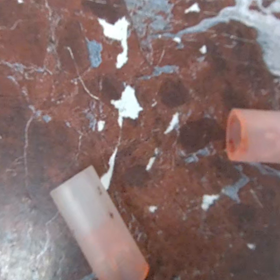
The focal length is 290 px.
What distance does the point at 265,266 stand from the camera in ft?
0.331

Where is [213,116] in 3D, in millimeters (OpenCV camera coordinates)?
(24, -7, 101)

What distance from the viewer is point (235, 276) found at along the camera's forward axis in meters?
0.100

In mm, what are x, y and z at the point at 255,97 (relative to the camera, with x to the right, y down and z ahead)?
(39, -14, 102)

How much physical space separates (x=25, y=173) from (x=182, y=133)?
0.180 feet

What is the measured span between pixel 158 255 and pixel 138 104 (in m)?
0.048

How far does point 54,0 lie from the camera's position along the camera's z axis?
0.100 meters

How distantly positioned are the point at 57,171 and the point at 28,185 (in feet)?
0.035

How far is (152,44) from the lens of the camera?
0.330 feet

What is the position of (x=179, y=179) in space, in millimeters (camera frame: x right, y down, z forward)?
(13, 12, 100)

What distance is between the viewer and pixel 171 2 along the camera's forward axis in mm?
101

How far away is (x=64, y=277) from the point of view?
99mm

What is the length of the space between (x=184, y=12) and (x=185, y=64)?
17mm

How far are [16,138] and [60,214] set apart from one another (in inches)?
1.13

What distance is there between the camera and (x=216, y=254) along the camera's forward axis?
100 millimetres

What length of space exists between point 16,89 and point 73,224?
0.154ft

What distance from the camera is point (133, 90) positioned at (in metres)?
0.100

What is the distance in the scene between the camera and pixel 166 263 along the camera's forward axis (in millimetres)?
100
